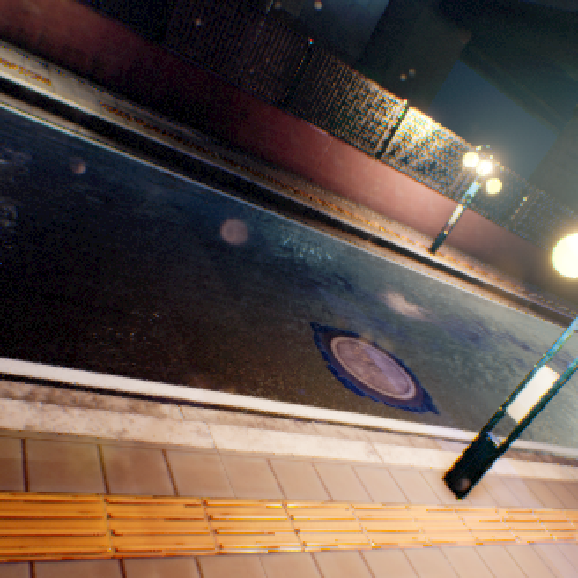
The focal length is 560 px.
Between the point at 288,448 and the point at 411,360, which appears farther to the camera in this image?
the point at 411,360

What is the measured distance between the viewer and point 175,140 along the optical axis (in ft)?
31.1

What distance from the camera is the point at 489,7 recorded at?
23426 millimetres

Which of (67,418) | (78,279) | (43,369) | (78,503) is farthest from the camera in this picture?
(78,279)

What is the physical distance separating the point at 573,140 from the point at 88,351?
18.0 m

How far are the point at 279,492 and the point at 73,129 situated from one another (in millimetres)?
6451

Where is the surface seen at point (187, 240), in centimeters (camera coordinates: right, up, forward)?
(-113, 49, 650)

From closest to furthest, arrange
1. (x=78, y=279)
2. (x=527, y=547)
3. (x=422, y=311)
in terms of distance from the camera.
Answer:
(x=527, y=547)
(x=78, y=279)
(x=422, y=311)

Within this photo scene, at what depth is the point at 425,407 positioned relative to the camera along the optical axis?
18.7 ft

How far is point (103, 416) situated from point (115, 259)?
246cm

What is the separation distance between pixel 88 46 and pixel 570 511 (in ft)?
30.9

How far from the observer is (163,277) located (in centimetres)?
534

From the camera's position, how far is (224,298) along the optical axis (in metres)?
5.61

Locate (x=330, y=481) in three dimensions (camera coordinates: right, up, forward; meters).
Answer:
(0.26, -1.23, 3.41)

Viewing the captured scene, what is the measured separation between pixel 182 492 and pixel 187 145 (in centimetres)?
767

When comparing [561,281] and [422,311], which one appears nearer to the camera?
[422,311]

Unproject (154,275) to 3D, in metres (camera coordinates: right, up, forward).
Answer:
(-1.23, 0.08, 5.29)

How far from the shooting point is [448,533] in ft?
11.6

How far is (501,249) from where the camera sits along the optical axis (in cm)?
1564

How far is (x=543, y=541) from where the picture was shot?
13.2ft

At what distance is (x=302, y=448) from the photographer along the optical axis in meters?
3.59

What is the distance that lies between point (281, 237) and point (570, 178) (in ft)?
42.4

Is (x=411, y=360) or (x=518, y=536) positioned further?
(x=411, y=360)
